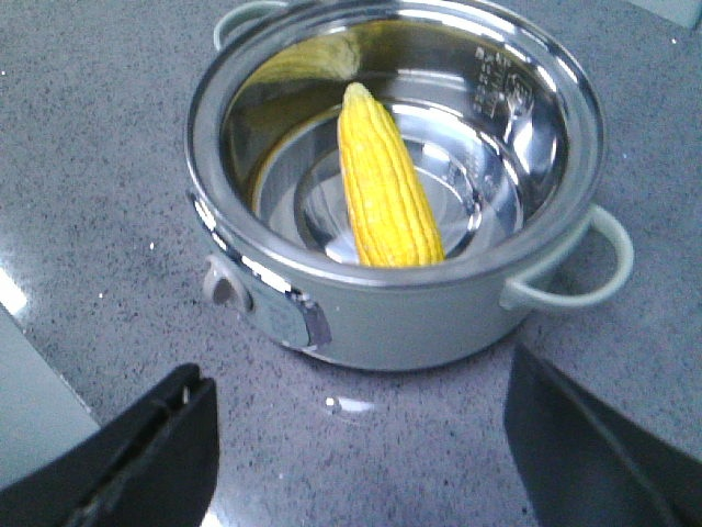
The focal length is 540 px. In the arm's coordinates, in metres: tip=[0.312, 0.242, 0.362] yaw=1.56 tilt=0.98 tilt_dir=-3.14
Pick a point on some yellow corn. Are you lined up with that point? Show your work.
Yellow corn: pixel (384, 186)
Going straight down, the gripper lands: below the image
Gap right in the image ≈ 0.015 m
Gap up in the image ≈ 0.182 m
Image right, in the arm's axes = (cos(yaw), sin(yaw)) = (cos(1.56), sin(1.56)) = (0.011, 1.000)
Image up, in the arm's axes = (-sin(yaw), cos(yaw)) = (-1.000, 0.011)
Move = gap right · image right + gap up · image up = 0.015 · (0.011, 1.000) + 0.182 · (-1.000, 0.011) = (-0.182, 0.017) m
New position = tip + move = (0.312, 0.242) + (-0.182, 0.017) = (0.130, 0.259) m
Length of the move = √((-0.182)² + 0.017²) = 0.183 m
Lined up (within 0.02 m)? 0.183 ≥ 0.02, so no
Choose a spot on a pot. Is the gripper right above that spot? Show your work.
Pot: pixel (418, 317)
Going straight down, the gripper lands: below the image
Gap right in the image ≈ 0.027 m
Gap up in the image ≈ 0.088 m
Image right, in the arm's axes = (cos(yaw), sin(yaw)) = (cos(1.56), sin(1.56)) = (0.011, 1.000)
Image up, in the arm's axes = (-sin(yaw), cos(yaw)) = (-1.000, 0.011)
Move = gap right · image right + gap up · image up = 0.027 · (0.011, 1.000) + 0.088 · (-1.000, 0.011) = (-0.088, 0.028) m
New position = tip + move = (0.312, 0.242) + (-0.088, 0.028) = (0.224, 0.270) m
Length of the move = √((-0.088)² + 0.028²) = 0.092 m
Lined up (within 0.02 m)? 0.092 ≥ 0.02, so no
